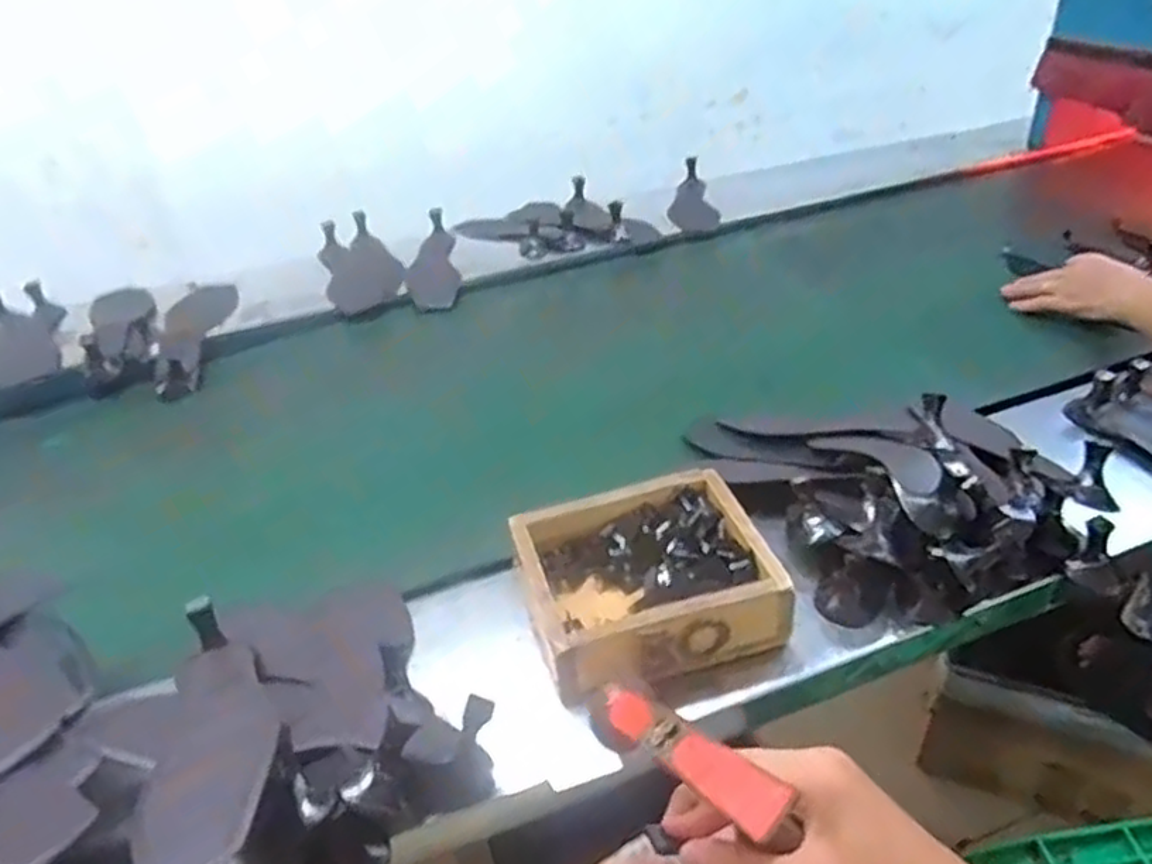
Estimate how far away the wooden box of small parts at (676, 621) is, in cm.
64.7
